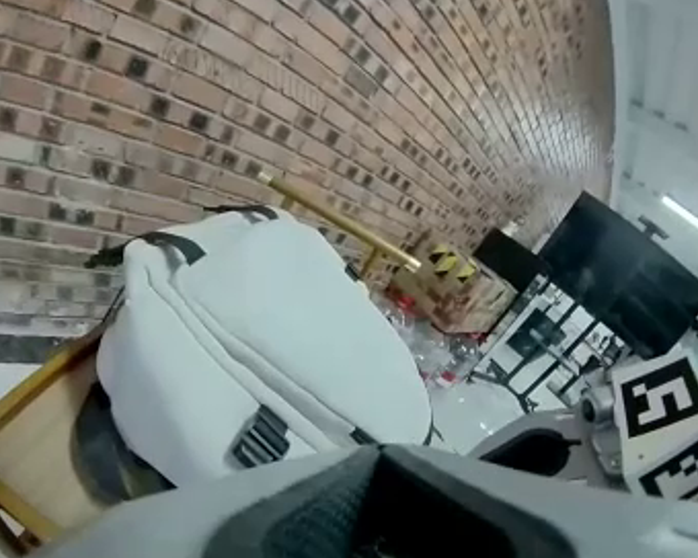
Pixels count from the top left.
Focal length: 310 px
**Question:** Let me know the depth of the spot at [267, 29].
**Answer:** It's roughly 24.0 in from the lens.

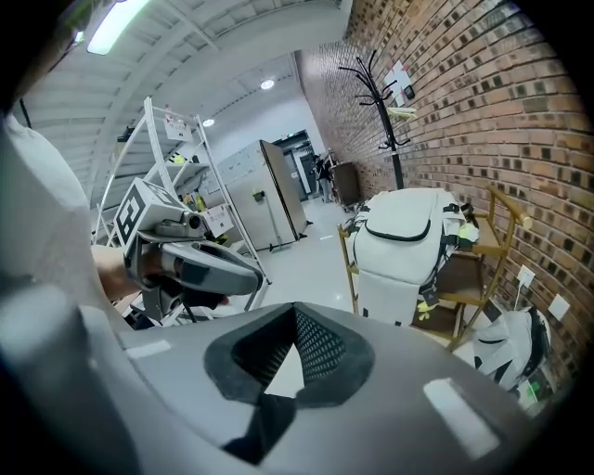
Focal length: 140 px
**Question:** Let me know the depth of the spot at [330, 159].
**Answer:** It's roughly 146.6 in from the lens.

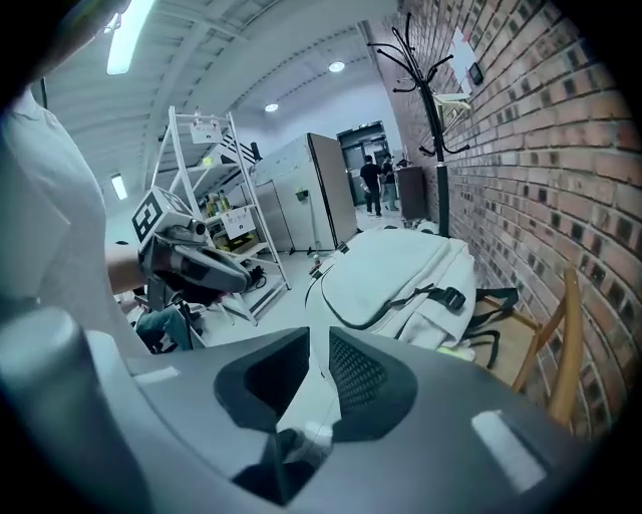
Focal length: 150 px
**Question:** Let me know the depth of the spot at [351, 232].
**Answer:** It's roughly 105.9 in from the lens.

